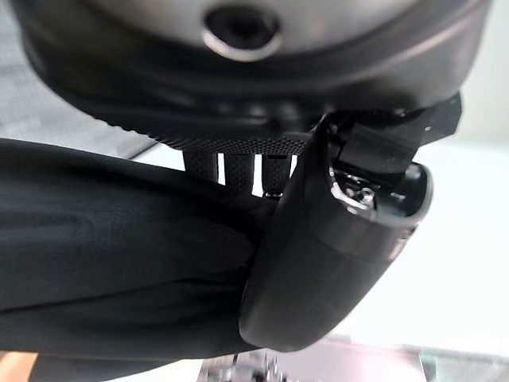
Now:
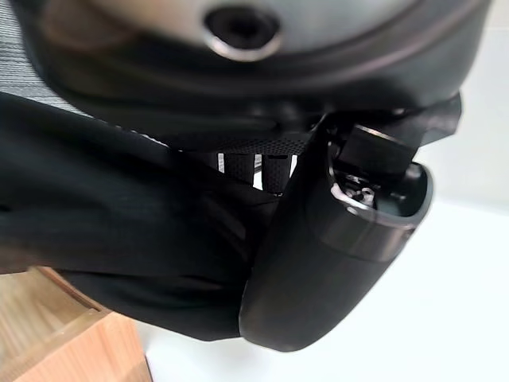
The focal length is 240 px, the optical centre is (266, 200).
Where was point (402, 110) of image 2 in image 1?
on the gripper
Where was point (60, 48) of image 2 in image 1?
on the gripper
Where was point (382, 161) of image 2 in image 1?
on the gripper
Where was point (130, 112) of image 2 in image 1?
on the gripper
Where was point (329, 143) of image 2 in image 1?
on the gripper
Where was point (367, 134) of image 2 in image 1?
on the gripper
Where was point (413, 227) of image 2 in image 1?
on the gripper
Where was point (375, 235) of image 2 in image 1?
on the gripper
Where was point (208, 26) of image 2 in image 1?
on the gripper
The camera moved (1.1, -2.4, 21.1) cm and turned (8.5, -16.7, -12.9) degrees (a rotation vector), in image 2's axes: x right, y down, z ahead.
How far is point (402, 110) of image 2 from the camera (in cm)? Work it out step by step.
Match in image 1: it moves with the camera, so can't triangulate
Depth by eye ~ 6.1 cm
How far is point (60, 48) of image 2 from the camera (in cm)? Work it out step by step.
Match in image 1: it moves with the camera, so can't triangulate
Depth by eye ~ 4.9 cm
